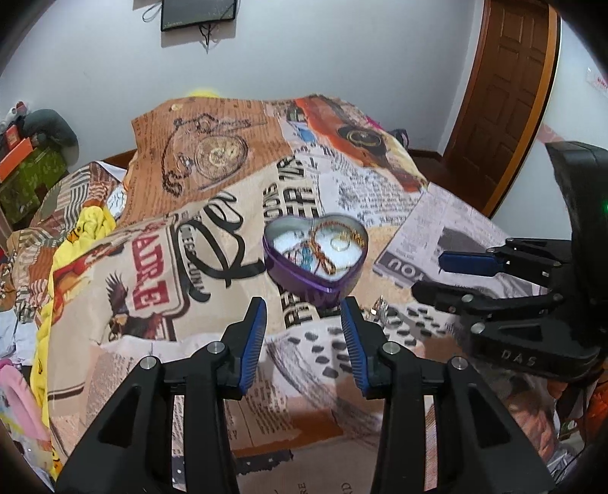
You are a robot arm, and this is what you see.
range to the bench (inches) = no bench visible
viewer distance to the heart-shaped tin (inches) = 8.2
